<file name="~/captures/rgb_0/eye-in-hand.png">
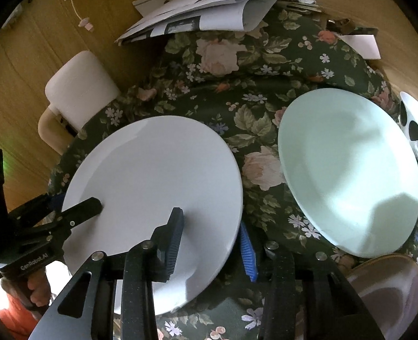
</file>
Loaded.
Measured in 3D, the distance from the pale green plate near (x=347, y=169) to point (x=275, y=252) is 11.4 cm.
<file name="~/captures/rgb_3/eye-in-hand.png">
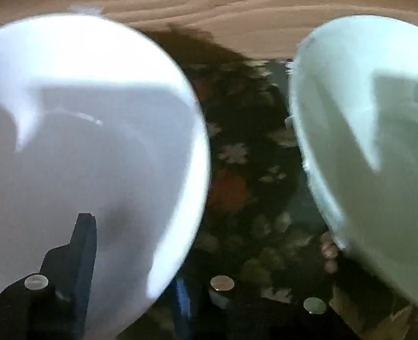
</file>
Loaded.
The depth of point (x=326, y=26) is 13.7 cm.
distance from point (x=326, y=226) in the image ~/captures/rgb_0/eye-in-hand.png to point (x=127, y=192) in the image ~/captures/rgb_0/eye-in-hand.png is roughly 18.0 cm
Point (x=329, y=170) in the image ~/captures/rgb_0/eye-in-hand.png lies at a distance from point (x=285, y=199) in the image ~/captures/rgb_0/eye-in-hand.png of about 5.3 cm.
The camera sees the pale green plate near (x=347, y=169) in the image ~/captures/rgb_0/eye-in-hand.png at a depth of 11.6 cm.
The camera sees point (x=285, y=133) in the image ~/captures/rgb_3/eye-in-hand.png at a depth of 16.3 cm.
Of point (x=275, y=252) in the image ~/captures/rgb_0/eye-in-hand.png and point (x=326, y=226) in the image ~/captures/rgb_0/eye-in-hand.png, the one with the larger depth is point (x=326, y=226) in the image ~/captures/rgb_0/eye-in-hand.png.
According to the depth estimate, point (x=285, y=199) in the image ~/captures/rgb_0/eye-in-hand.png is 12.2 cm from the camera.
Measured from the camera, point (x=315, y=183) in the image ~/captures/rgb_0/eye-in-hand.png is 12.0 cm away.
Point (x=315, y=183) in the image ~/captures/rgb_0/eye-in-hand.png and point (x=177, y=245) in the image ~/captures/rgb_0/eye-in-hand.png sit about 11.7 cm from each other.
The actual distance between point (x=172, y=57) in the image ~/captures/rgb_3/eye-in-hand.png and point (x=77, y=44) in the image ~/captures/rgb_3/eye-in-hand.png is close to 8.6 cm.
